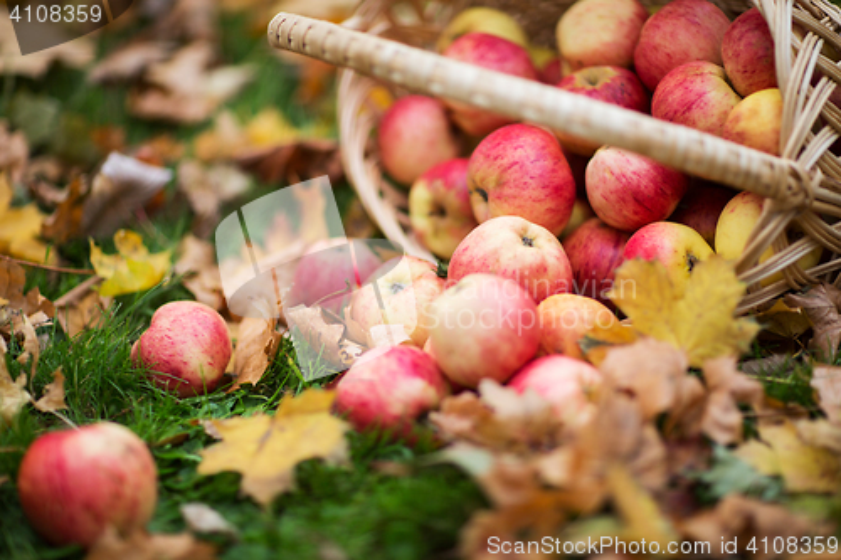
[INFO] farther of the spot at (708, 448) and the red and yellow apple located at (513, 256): the red and yellow apple located at (513, 256)
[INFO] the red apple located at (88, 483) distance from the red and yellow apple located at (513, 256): 28 centimeters
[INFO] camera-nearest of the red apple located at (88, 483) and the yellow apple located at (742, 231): the red apple
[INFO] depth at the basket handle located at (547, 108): 41 centimeters
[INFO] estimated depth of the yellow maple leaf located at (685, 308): 44 centimeters
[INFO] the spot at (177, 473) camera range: 46 centimeters
